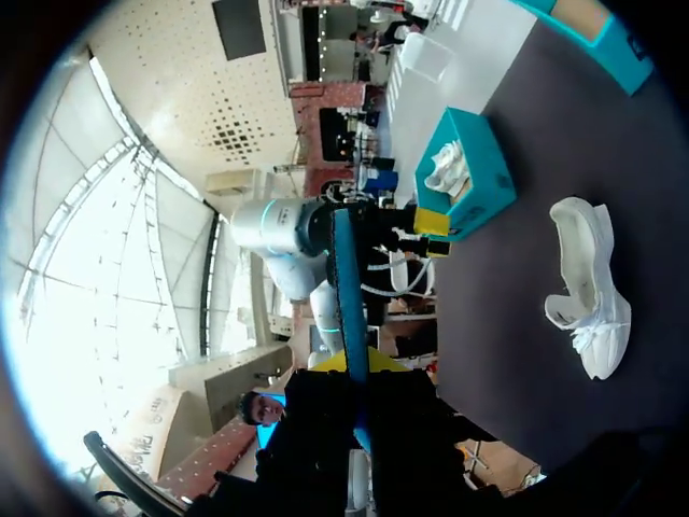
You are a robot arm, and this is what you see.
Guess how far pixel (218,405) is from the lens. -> Approximately 4.25 m
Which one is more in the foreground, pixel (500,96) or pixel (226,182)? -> Pixel (500,96)
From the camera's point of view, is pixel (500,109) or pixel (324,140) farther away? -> Pixel (324,140)
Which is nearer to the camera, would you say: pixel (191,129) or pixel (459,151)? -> Pixel (459,151)
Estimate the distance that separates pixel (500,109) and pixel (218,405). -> Approximately 7.02 m
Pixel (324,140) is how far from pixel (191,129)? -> Approximately 4.86 m
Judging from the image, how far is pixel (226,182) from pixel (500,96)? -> Approximately 7.86 m
